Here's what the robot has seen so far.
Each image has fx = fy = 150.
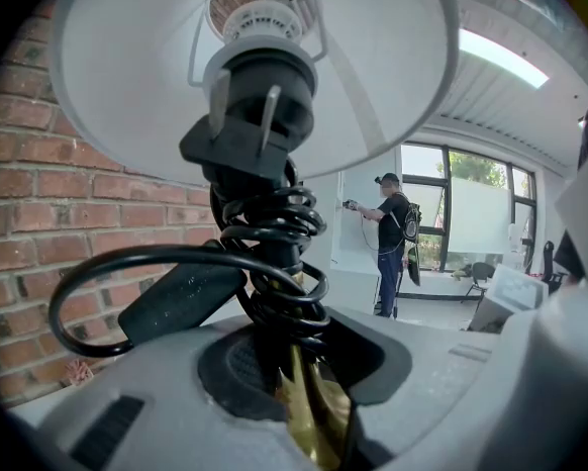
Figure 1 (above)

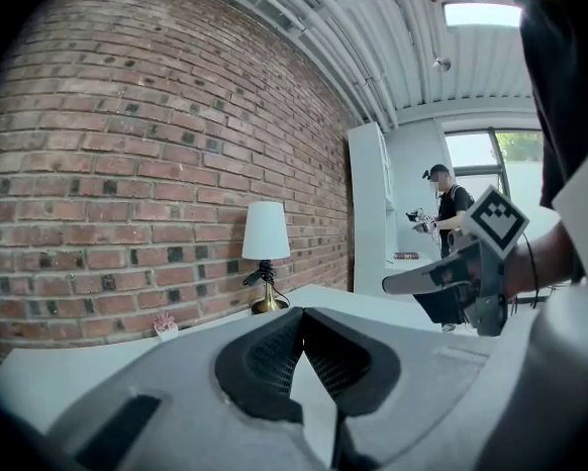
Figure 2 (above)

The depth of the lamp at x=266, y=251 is 44.1 cm.
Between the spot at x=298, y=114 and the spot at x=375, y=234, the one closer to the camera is the spot at x=298, y=114.
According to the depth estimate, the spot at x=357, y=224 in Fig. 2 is 114.0 cm from the camera.
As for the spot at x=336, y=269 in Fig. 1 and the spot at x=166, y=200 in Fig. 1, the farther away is the spot at x=336, y=269 in Fig. 1.
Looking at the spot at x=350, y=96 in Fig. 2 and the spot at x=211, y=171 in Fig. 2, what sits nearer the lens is the spot at x=211, y=171 in Fig. 2.
